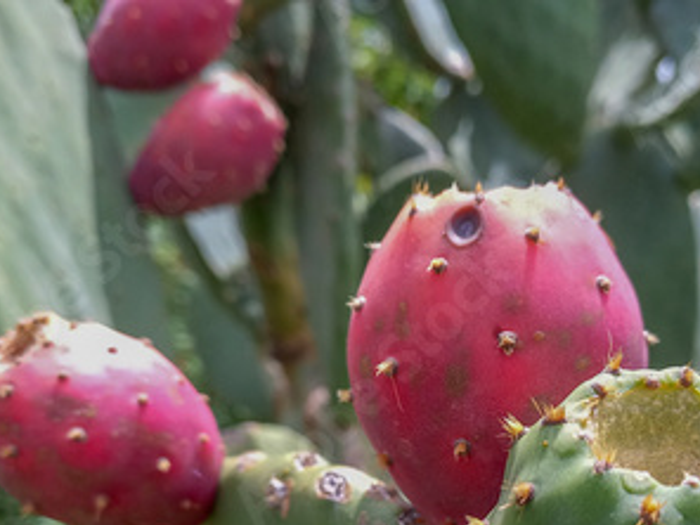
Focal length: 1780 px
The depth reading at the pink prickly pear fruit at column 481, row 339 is 299 mm.
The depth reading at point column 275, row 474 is 374 mm.
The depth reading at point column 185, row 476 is 377 mm.
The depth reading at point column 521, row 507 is 262 mm.
